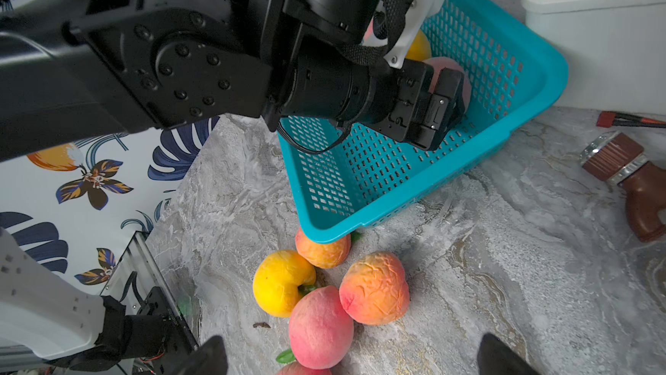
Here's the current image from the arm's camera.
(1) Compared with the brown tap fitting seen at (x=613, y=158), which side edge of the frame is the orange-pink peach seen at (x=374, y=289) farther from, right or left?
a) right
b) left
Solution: a) right
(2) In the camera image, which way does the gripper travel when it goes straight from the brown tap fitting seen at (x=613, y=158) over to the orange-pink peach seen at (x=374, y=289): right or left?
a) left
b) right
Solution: a) left
